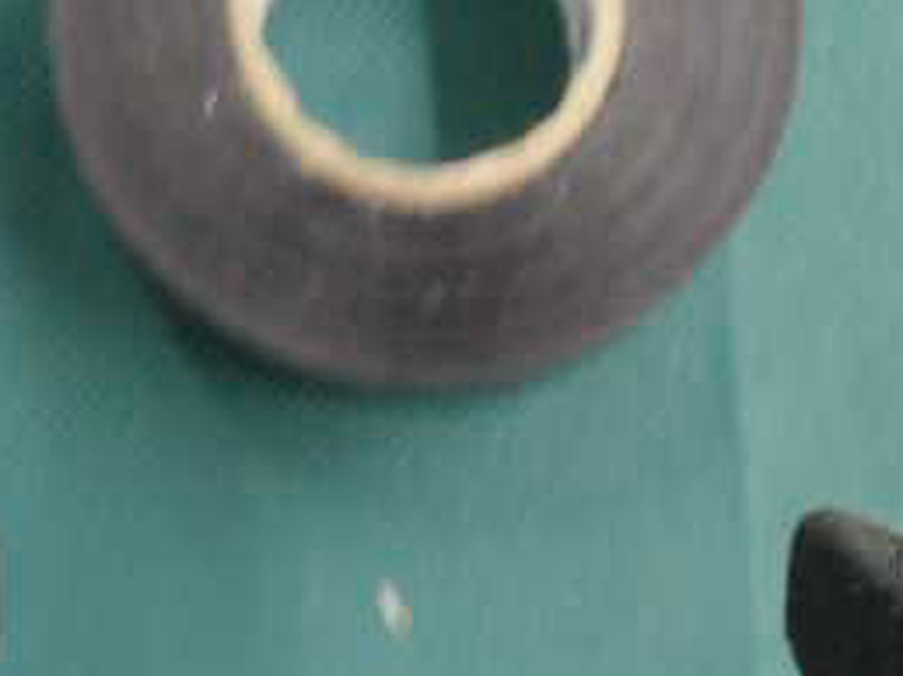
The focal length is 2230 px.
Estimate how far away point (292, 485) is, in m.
0.220
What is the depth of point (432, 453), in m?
0.221
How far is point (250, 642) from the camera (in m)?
0.218
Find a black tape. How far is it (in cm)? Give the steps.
Position in the image: (344, 285)
Opposite edges: (54, 19), (799, 19)
Apparent span = 799 - 54 = 745 px
Physical span ≈ 7.0 cm
Distance from the camera = focal length * physical span / apparent span = 2230 * 7.0 / 745 = 21.0 cm
